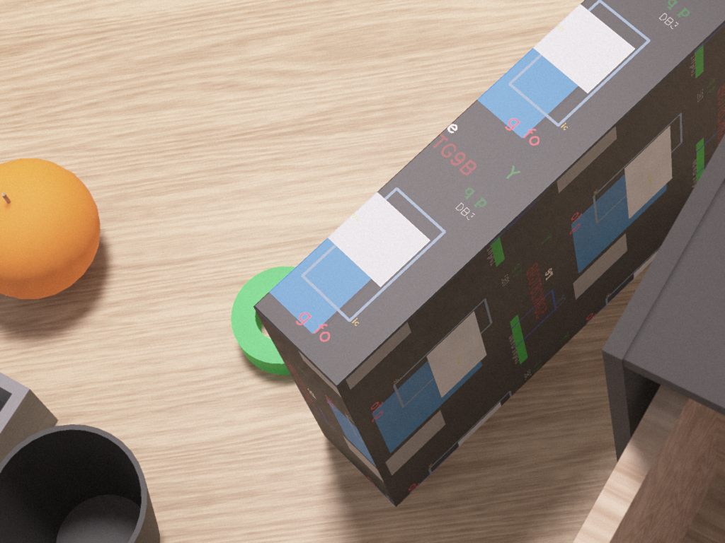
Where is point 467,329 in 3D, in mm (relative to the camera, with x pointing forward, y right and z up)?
(1039, 53, -29)

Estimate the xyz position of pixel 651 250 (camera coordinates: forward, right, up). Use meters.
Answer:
(1.168, 0.164, 0.012)

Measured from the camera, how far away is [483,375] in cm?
110.5

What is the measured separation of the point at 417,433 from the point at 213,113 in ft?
0.920

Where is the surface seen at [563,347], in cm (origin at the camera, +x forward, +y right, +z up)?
(117.2, 11.5, -4.3)

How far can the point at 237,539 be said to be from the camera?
1157 mm

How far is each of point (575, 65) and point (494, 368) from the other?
0.609 feet

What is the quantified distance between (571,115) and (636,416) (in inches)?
18.45

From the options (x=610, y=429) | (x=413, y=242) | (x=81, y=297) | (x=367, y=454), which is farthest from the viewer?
(x=81, y=297)

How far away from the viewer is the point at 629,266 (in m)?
1.160

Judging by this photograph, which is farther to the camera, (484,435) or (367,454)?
(484,435)

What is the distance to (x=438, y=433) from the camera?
111.7 cm

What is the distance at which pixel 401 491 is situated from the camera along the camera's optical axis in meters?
1.138

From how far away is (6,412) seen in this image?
1.148 m

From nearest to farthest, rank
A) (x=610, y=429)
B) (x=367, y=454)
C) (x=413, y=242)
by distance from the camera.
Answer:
1. (x=413, y=242)
2. (x=367, y=454)
3. (x=610, y=429)

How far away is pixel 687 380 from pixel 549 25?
779 mm

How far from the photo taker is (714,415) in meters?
0.582

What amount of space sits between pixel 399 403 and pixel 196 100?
0.312 metres

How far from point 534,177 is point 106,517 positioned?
34.4cm

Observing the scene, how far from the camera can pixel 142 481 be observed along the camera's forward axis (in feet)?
3.580

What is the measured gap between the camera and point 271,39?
1.279 m

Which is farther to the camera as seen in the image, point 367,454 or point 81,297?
point 81,297

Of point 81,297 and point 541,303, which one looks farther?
point 81,297
